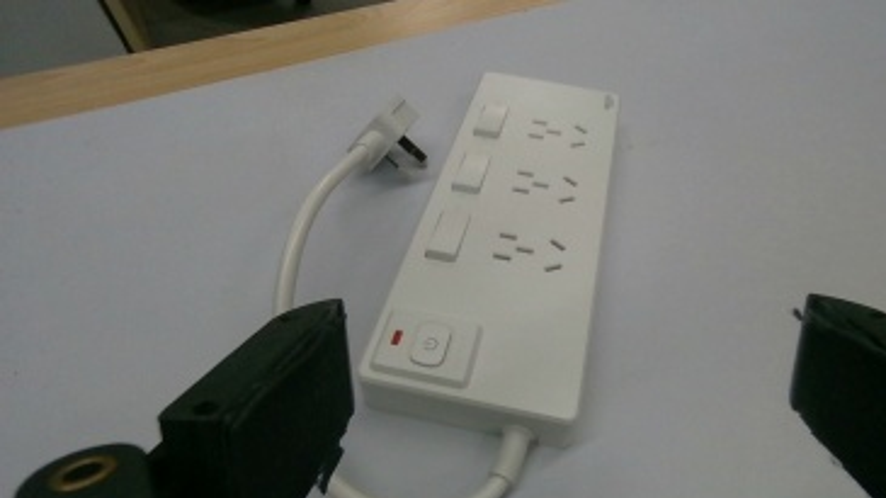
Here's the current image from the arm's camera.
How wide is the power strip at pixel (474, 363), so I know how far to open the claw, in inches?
3.2 in
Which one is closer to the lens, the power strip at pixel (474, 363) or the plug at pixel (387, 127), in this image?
the power strip
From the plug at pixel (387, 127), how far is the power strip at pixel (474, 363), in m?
0.138 m
